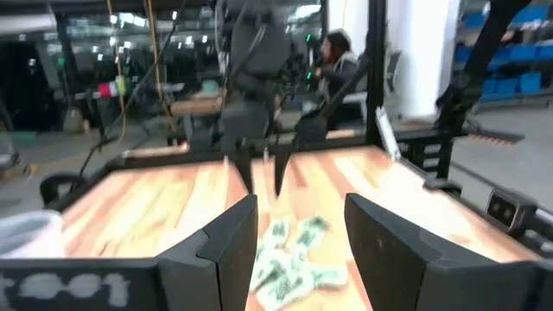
Distance of the point at (71, 59) relative to the packets at pixel (289, 263), in mm?
5031
distance from camera to the packets at pixel (289, 263), in mm?
356
Estimate the distance from the camera to the point at (388, 238). I need it in mm.
72
How far does the point at (289, 172) lie from the point of view of this shot, in mm?
674
Depth check: which is nearer the camera, the point at (332, 191) or the point at (71, 59)?
point at (332, 191)
Tell me how far into the scene the point at (197, 182) sits, measured from the camera. I need it in mm.
657
